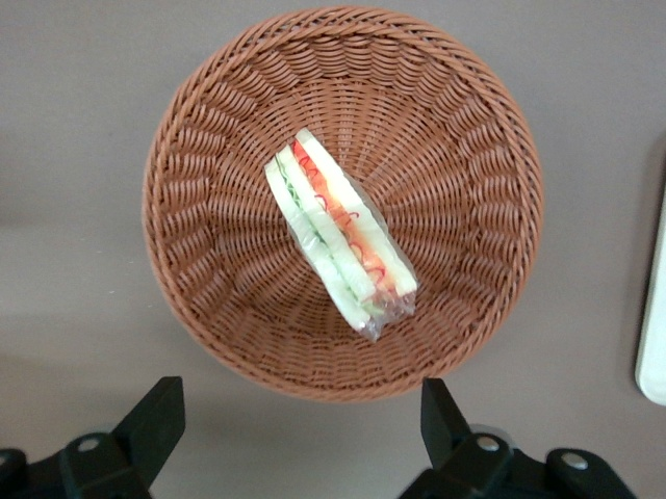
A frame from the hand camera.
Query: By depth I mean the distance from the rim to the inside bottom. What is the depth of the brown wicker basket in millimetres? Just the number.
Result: 43
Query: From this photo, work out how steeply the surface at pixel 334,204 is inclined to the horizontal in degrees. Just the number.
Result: 38
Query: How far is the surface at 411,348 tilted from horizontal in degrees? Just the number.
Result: 58
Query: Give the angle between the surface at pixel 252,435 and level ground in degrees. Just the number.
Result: 0
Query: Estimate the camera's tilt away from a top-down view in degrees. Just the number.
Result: 15
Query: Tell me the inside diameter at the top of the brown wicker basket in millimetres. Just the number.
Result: 273
